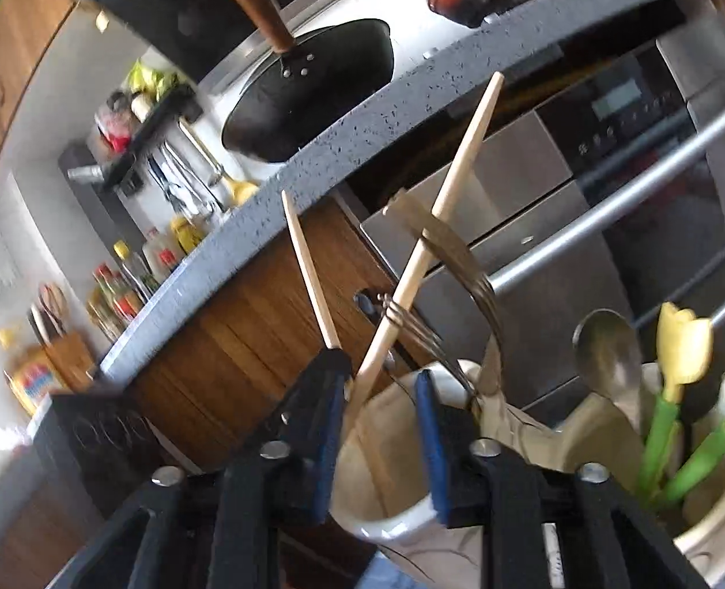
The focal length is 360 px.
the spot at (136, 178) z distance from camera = 90 cm
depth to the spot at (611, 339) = 10 cm
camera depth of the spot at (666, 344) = 8 cm
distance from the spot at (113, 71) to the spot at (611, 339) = 124 cm
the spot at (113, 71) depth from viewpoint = 70 cm
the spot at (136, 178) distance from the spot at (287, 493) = 115 cm
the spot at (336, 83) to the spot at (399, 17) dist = 47 cm
